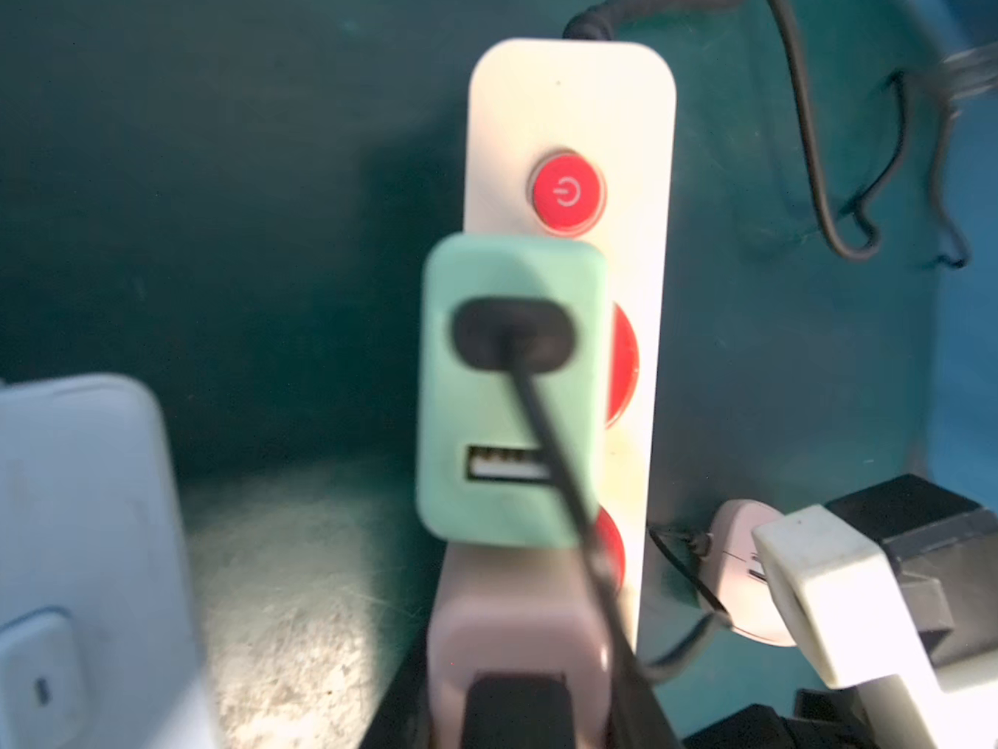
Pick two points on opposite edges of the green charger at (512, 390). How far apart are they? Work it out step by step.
True span ≈ 2.6 cm
Endpoints: (420, 387), (606, 395)
Span in the image = √((606 - 420)² + (395 - 387)²) = 186 px
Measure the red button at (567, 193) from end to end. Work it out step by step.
True span ≈ 1.5 cm
Endpoints: (543, 161), (592, 226)
Span in the image = √((592 - 543)² + (226 - 161)²) = 81 px
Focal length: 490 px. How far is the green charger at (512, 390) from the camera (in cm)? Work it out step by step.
Distance from the camera = focal length · true span / span in the image = 490 · 2.6 / 186 = 6.8 cm
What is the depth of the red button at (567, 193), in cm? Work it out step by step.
Distance from the camera = focal length · true span / span in the image = 490 · 1.5 / 81 = 9.1 cm
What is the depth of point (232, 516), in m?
0.11
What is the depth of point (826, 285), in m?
0.33
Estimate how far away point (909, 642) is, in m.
0.11
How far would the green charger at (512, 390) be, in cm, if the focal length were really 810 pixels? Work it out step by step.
Distance from the camera = focal length · true span / span in the image = 810 · 2.6 / 186 = 11.3 cm
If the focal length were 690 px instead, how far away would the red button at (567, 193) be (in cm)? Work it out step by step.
Distance from the camera = focal length · true span / span in the image = 690 · 1.5 / 81 = 12.8 cm
